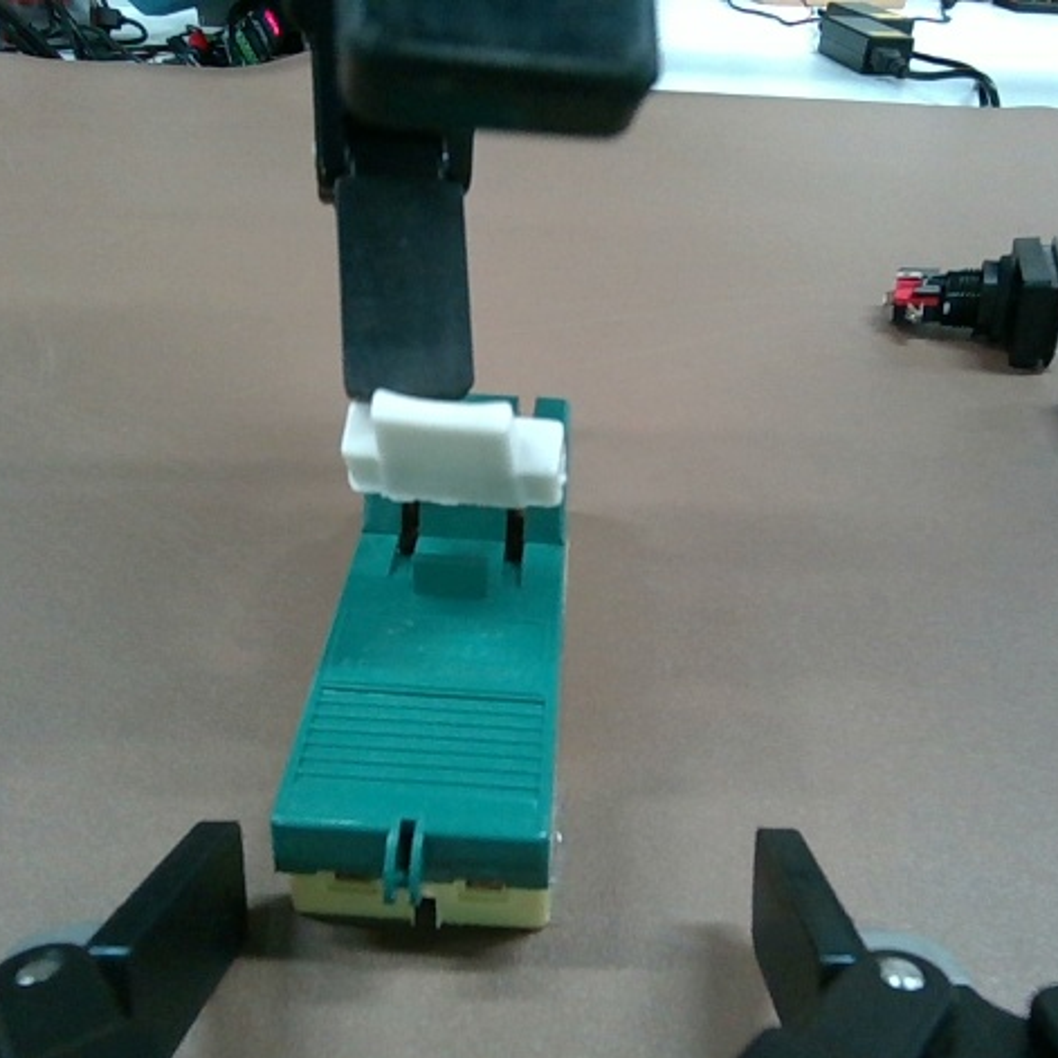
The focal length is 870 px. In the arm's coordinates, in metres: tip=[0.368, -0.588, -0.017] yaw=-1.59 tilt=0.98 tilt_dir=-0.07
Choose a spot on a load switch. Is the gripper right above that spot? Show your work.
Load switch: at (425, 699)
Going straight down, the gripper lands at: (500, 877)
Gap right in the picture ≈ -0.013 m
Gap up in the picture ≈ 0.012 m
Picture right, in the arm's axes = (cos(yaw), sin(yaw)) = (cos(-1.59), sin(-1.59)) = (-0.019, -1.000)
Picture up, in the arm's axes = (-sin(yaw), cos(yaw)) = (1.000, -0.019)
Move = gap right · picture right + gap up · picture up = -0.013 · (-0.019, -1.000) + 0.012 · (1.000, -0.019) = (0.012, 0.013) m
Target = tip + move = (0.368, -0.588) + (0.012, 0.013) = (0.380, -0.575) m
Distance to move = √(0.012² + 0.013²) = 0.018 m
Lined up (within 0.02 m)? 0.018 < 0.02, so yes
